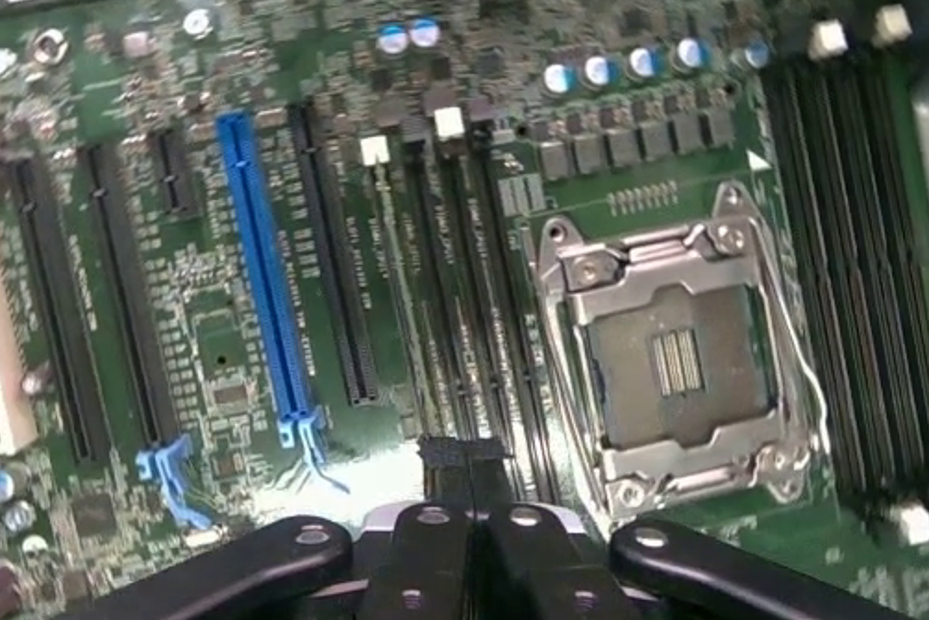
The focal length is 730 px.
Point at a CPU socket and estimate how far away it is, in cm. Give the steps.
Location: (687, 393)
Edges: (655, 230), (708, 495)
Span in pixels = sqrt((708 - 655)^2 + (495 - 230)^2) = 270 px
Real span: about 8.4 cm
Distance from the camera = focal length * real span / span in pixels = 730 * 8.4 / 270 = 22.7 cm
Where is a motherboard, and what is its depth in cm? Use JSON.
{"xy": [556, 187], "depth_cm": 22.5}
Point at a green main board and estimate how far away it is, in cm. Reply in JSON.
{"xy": [293, 36], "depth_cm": 21.9}
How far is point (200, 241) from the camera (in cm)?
21.9
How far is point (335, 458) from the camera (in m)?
0.223
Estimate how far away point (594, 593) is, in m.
0.083
